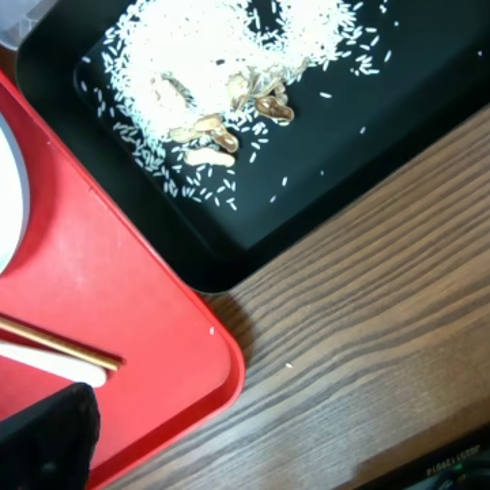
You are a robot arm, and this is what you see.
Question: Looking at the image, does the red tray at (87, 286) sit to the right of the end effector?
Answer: no

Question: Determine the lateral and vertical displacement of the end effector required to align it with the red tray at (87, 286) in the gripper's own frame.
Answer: 17.1 centimeters left, 9.8 centimeters down.

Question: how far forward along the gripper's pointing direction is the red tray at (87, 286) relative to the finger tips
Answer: Approx. 22.0 centimeters.

